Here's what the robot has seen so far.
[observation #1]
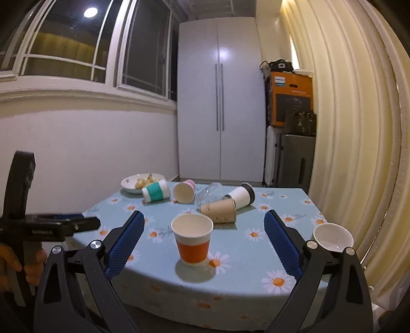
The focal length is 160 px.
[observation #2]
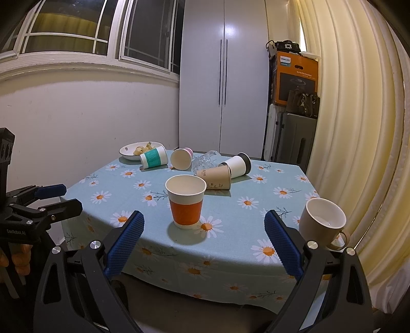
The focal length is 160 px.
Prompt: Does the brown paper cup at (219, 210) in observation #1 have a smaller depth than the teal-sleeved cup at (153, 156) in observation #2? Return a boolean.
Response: true

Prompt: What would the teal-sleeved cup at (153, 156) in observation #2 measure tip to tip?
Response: 10 centimeters

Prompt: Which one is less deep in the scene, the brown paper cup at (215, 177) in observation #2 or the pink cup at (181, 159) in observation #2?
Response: the brown paper cup

